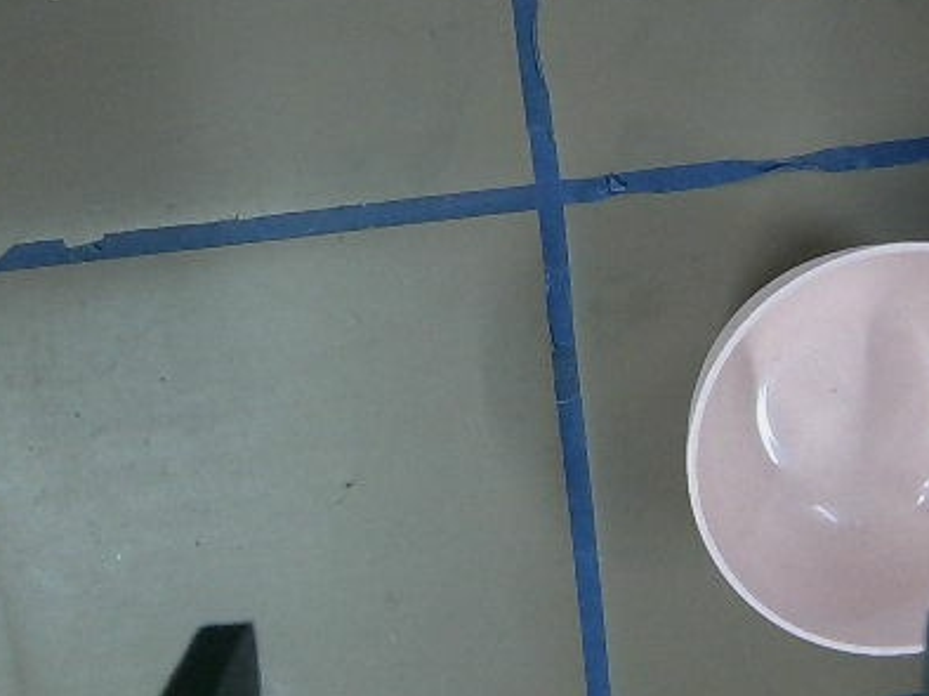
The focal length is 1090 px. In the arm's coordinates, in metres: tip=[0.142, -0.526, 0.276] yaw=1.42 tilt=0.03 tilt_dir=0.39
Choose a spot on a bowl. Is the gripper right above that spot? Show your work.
Bowl: pixel (904, 437)
Spot straight below the gripper: (526, 315)
Gap right in the image ≈ 0.153 m
Gap up in the image ≈ -0.055 m
Image right, in the arm's axes = (cos(yaw), sin(yaw)) = (cos(1.42), sin(1.42)) = (0.150, 0.989)
Image up, in the arm's axes = (-sin(yaw), cos(yaw)) = (-0.989, 0.150)
Move = gap right × image right + gap up × image up = 0.153 × (0.150, 0.989) + (-0.055) × (-0.989, 0.150) = (0.077, 0.143) m
Goal = tip + move = (0.142, -0.526) + (0.077, 0.143) = (0.219, -0.383) m
Length of the move = √(0.077² + 0.143²) = 0.162 m
Lined up (within 0.02 m)? 0.162 ≥ 0.02, so no
